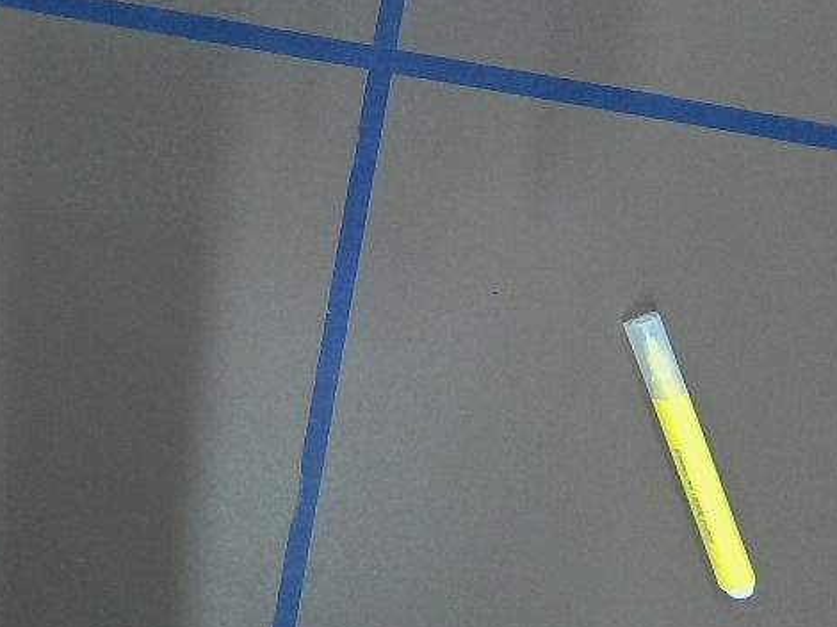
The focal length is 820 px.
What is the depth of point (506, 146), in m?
0.355
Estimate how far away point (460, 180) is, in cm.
35.6
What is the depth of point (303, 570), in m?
0.373
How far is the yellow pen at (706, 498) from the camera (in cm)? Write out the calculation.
Actual span ≈ 14.0 cm
Edge pixels: (641, 316), (743, 599)
Span in the image = √((743 − 641)² + (599 − 316)²) = 301 px
Distance from the camera = focal length × actual span ÷ span in the image = 820 × 14.0 ÷ 301 = 38.1 cm
